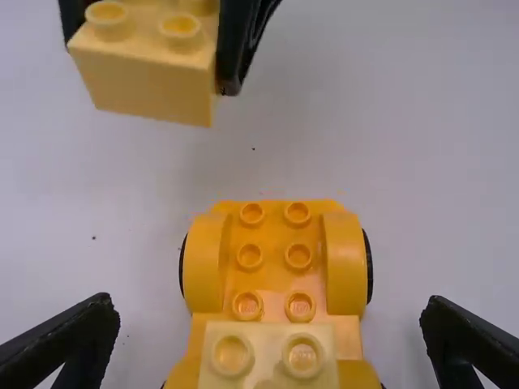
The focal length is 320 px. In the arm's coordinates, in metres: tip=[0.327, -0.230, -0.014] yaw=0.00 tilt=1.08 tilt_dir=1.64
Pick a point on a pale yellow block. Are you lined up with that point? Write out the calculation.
Pale yellow block: at (267, 356)
Going straight down, the gripper lands at: (268, 312)
Error right in the image ≈ 0.002 m
Error up in the image ≈ -0.015 m
Image right, in the arm's axes = (cos(yaw), sin(yaw)) = (cos(0.00), sin(0.00)) = (1.000, 0.000)
Image up, in the arm's axes = (-sin(yaw), cos(yaw)) = (0.000, 1.000)
Move = error right × image right + error up × image up = 0.002 × (1.000, 0.000) + (-0.015) × (0.000, 1.000) = (0.002, -0.015) m
New position = tip + move = (0.327, -0.230) + (0.002, -0.015) = (0.329, -0.245) m
Distance to move = √(0.002² + (-0.015)²) = 0.015 m
Lined up (within 0.02 m)? 0.015 < 0.02, so yes
